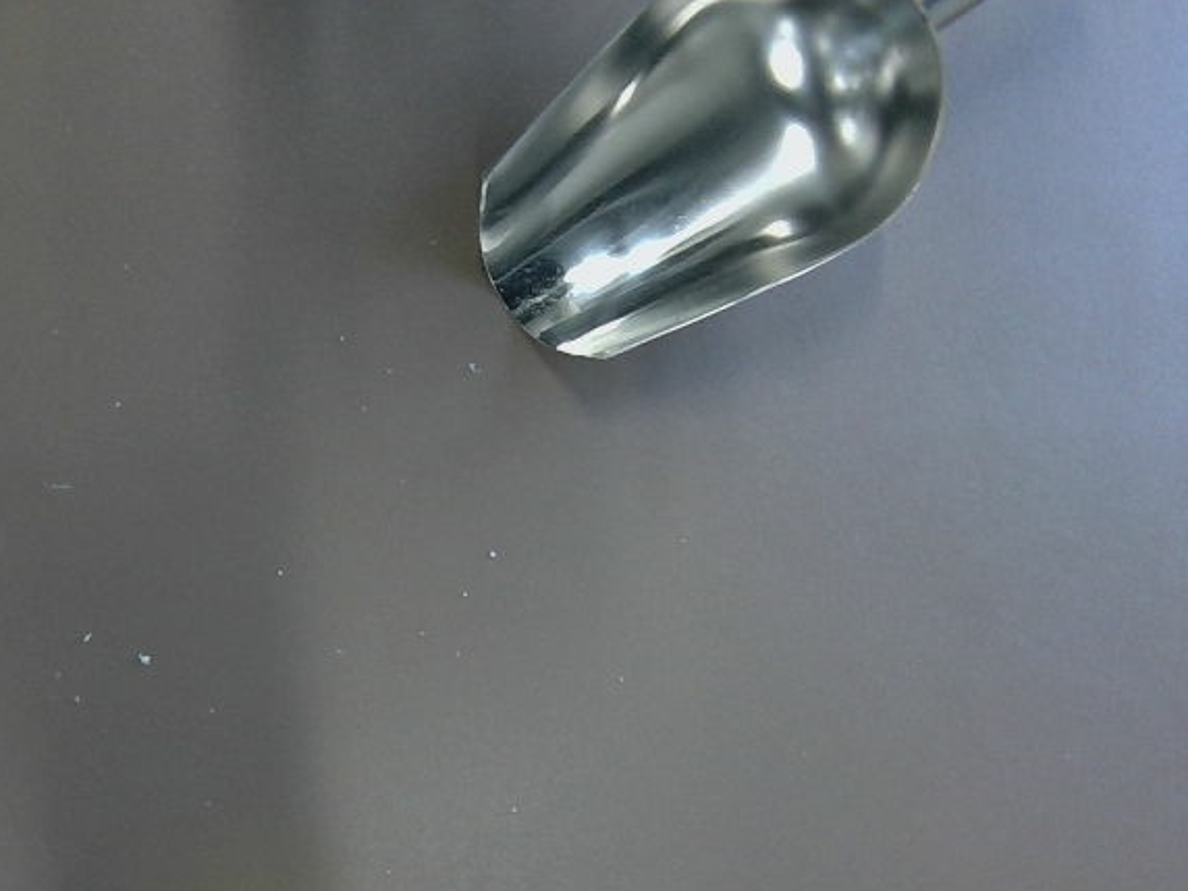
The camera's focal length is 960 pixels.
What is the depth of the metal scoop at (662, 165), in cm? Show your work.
Physical span ≈ 14.7 cm
Edges: (482, 245), (936, 45)
Span in the image = √((936 - 482)² + (245 - 45)²) = 496 px
Distance = focal length × physical span / span in the image = 960 × 14.7 / 496 = 28.5 cm
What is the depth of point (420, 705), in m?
0.320
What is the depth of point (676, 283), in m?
0.304
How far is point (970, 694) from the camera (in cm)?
33.6
